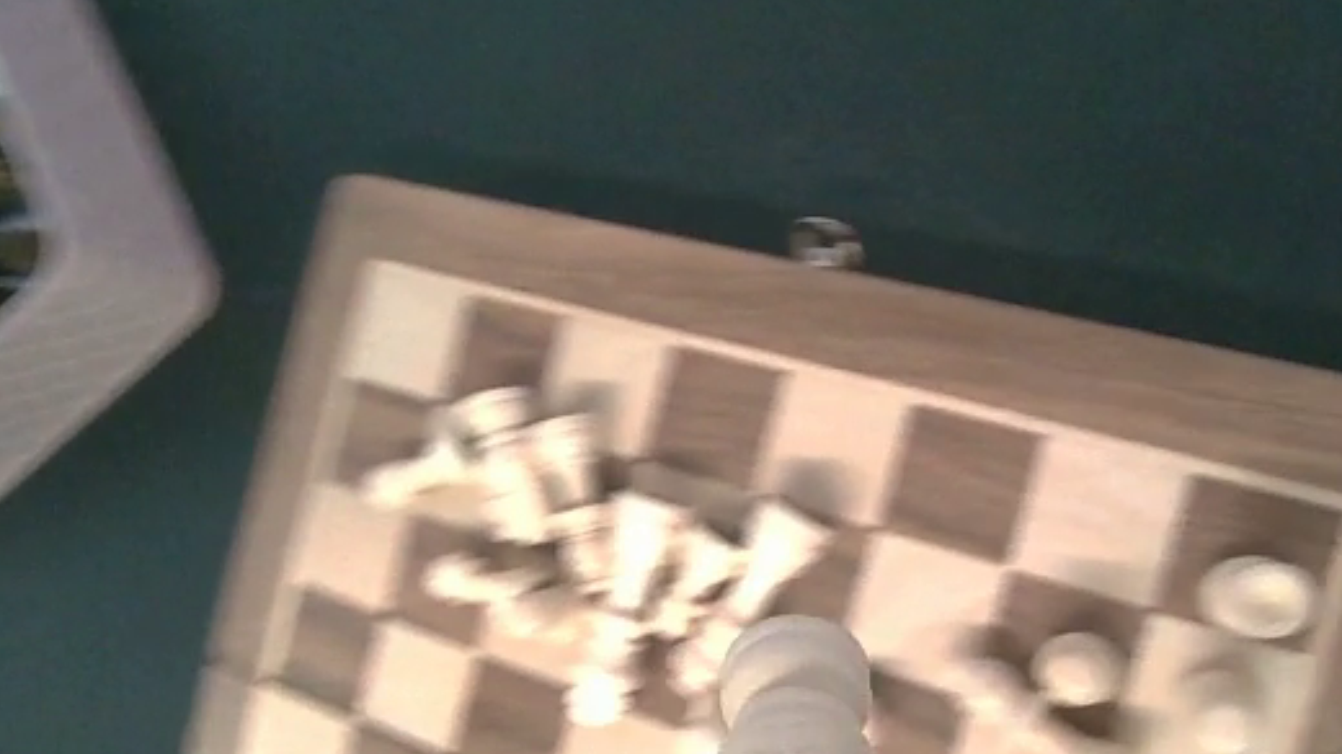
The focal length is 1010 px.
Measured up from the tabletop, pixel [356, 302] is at 24 millimetres.
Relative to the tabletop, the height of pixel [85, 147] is 28 millimetres.
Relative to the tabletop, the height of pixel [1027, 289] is 0 millimetres.
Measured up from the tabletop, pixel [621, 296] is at 24 millimetres.
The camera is 250 millimetres above the tabletop.
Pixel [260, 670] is 25 millimetres above the tabletop.
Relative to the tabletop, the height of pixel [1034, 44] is 0 millimetres.
